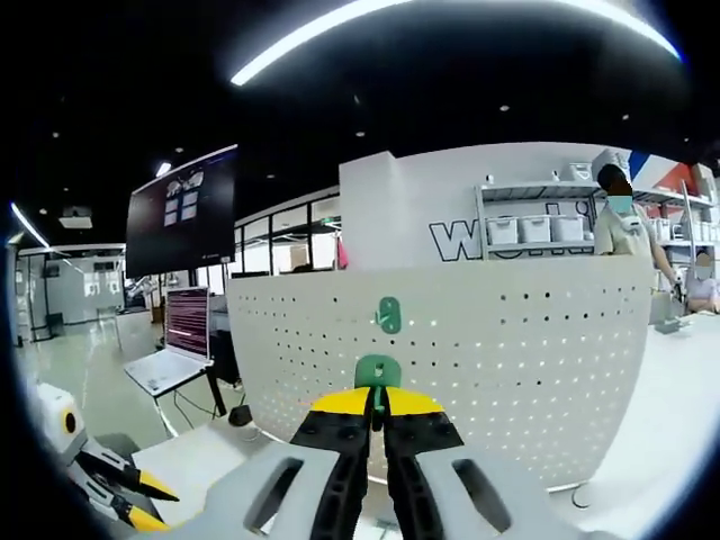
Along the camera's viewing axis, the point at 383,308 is 0.28 m out.
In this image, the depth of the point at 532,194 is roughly 1.95 m.
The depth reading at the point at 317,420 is 0.07 m.
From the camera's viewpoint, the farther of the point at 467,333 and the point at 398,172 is the point at 398,172.
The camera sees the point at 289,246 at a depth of 4.26 m.
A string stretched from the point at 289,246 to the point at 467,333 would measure 4.40 m.
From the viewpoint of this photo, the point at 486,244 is 1.87 m away.
